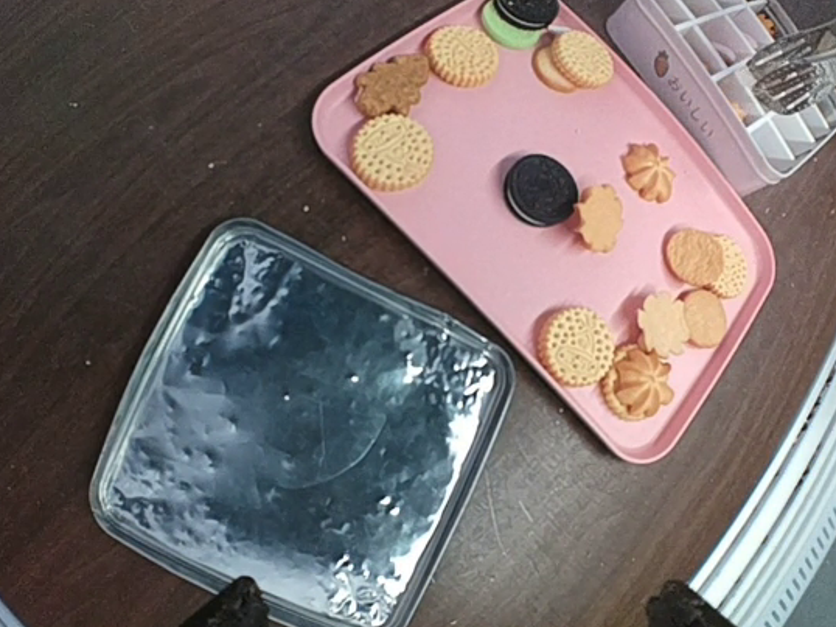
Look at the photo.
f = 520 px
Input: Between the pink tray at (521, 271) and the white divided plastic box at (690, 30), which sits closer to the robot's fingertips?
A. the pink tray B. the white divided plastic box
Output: A
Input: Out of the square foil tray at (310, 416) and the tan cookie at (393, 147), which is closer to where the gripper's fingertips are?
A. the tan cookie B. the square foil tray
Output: B
